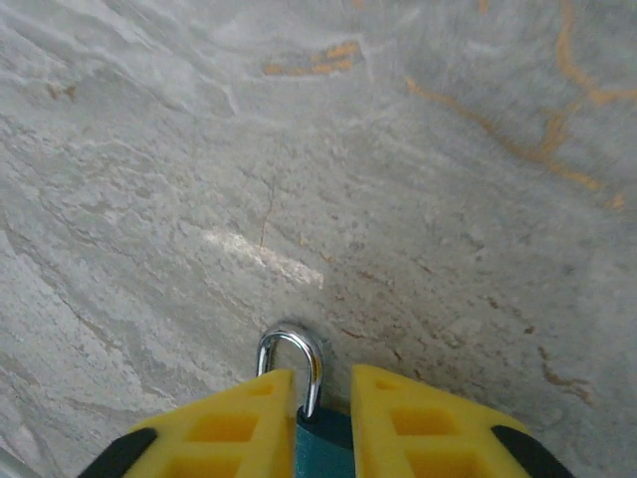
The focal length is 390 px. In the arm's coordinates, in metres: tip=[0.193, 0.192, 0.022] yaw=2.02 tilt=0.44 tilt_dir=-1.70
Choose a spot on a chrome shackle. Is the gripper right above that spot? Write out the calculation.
Chrome shackle: pixel (316, 370)
Spot straight below the gripper: (339, 364)
Offset right in the picture: about -0.005 m
Offset up in the picture: about -0.002 m
Picture right, in the arm's axes = (cos(yaw), sin(yaw)) = (cos(2.02), sin(2.02)) = (-0.434, 0.901)
Picture up, in the arm's axes = (-sin(yaw), cos(yaw)) = (-0.901, -0.434)
Move = offset right * picture right + offset up * picture up = -0.005 * (-0.434, 0.901) + (-0.002) * (-0.901, -0.434) = (0.004, -0.004) m
Target = tip + move = (0.193, 0.192) + (0.004, -0.004) = (0.197, 0.188) m
Distance to move = sqrt(0.004^2 + (-0.004)^2) = 0.006 m
Lined up (within 0.02 m)? 0.006 < 0.02, so yes
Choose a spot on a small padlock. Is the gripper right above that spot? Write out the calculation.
Small padlock: pixel (320, 439)
Spot straight below the gripper: (339, 364)
Offset right in the picture: about -0.002 m
Offset up in the picture: about -0.017 m
Picture right, in the arm's axes = (cos(yaw), sin(yaw)) = (cos(2.02), sin(2.02)) = (-0.434, 0.901)
Picture up, in the arm's axes = (-sin(yaw), cos(yaw)) = (-0.901, -0.434)
Move = offset right * picture right + offset up * picture up = -0.002 * (-0.434, 0.901) + (-0.017) * (-0.901, -0.434) = (0.016, 0.006) m
Target = tip + move = (0.193, 0.192) + (0.016, 0.006) = (0.209, 0.198) m
Distance to move = sqrt(0.016^2 + 0.006^2) = 0.017 m
Lined up (within 0.02 m)? 0.017 < 0.02, so yes
